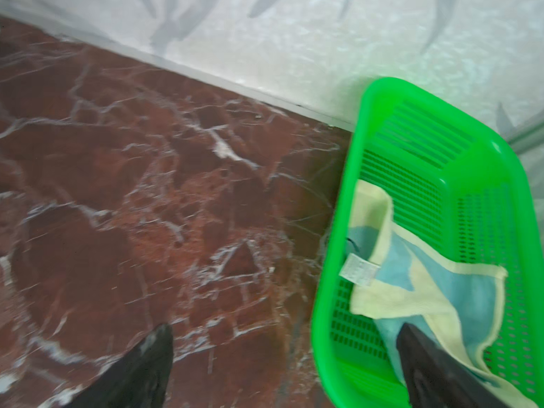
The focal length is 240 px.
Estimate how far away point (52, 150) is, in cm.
27.5
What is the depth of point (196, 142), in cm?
32.8
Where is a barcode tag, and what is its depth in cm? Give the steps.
Location: (358, 270)
Edges: (352, 282), (364, 259)
Span in the image = √((364 - 352)² + (282 - 259)²) = 26 px
Physical span ≈ 3.0 cm
Distance from the camera = focal length × physical span / span in the image = 240 × 3.0 / 26 = 27.7 cm
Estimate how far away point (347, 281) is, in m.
0.31
